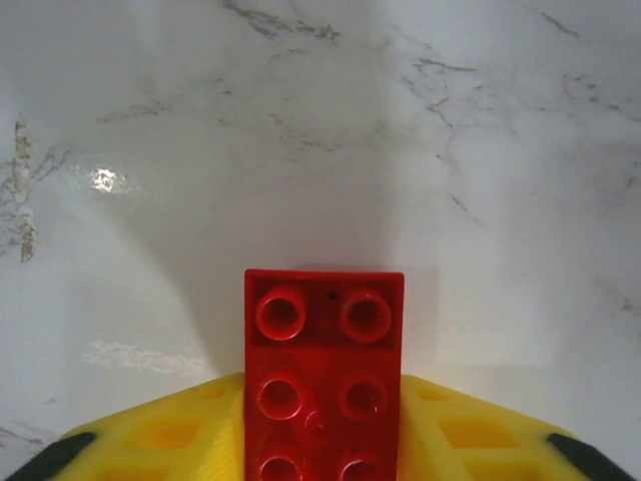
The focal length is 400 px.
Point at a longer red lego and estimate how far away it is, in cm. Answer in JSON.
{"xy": [324, 331], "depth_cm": 8.1}
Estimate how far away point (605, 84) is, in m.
0.09
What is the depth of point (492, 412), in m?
0.07
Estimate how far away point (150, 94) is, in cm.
9.3
